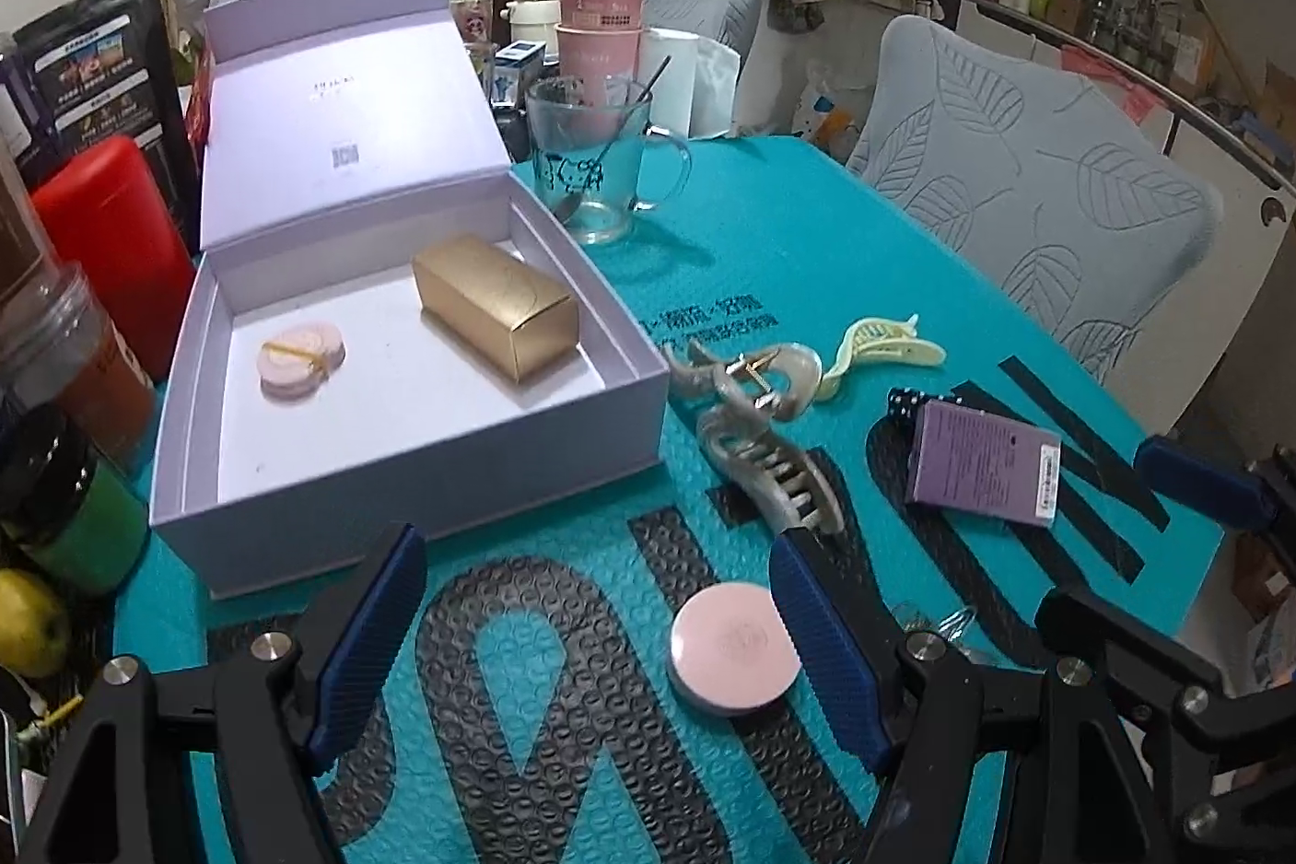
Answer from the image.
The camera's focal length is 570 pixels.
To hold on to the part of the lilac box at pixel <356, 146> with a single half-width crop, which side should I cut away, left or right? Right.
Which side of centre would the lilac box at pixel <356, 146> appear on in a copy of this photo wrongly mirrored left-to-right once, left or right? Right.
